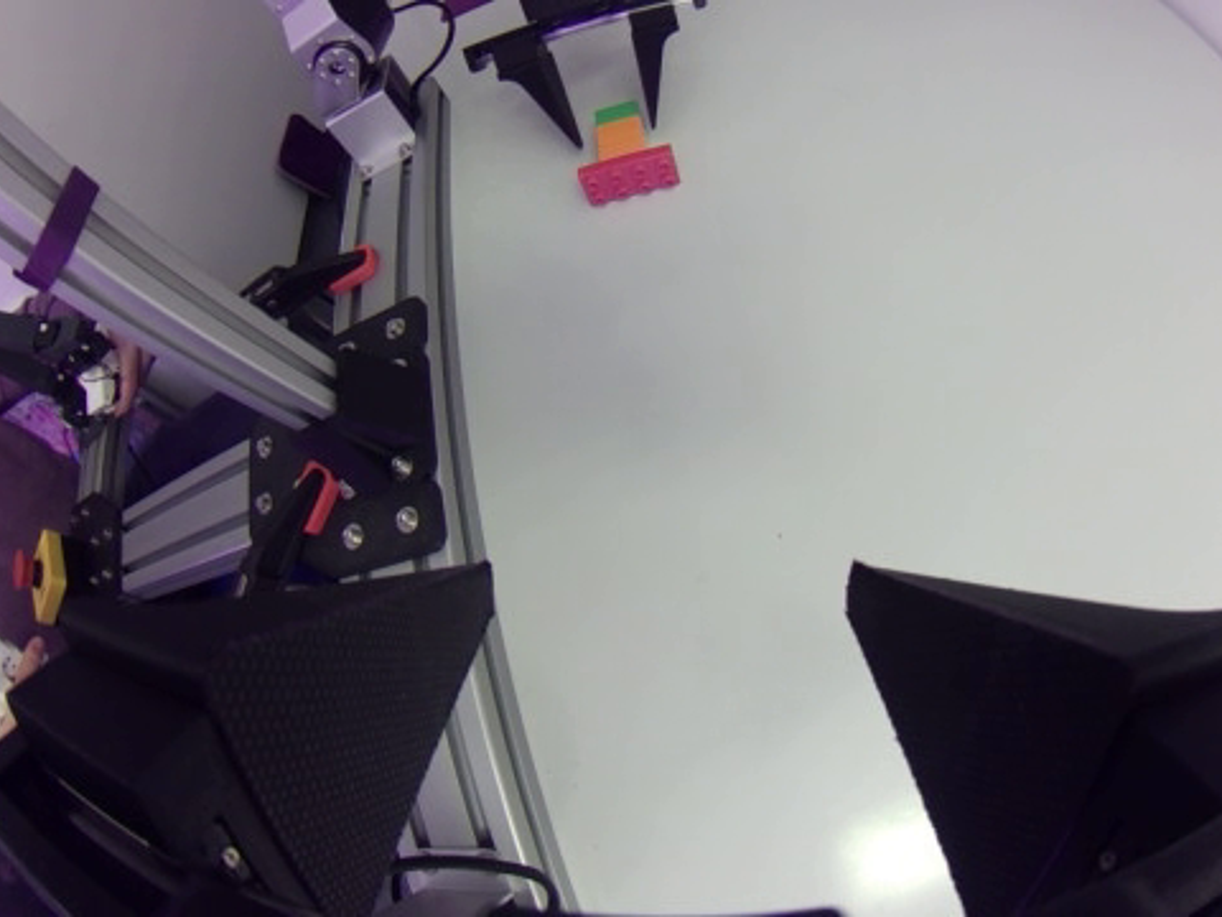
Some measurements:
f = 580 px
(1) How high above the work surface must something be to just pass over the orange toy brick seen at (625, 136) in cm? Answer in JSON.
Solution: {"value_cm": 3.4}
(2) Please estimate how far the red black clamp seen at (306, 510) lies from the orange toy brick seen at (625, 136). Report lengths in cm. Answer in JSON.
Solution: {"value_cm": 30.4}
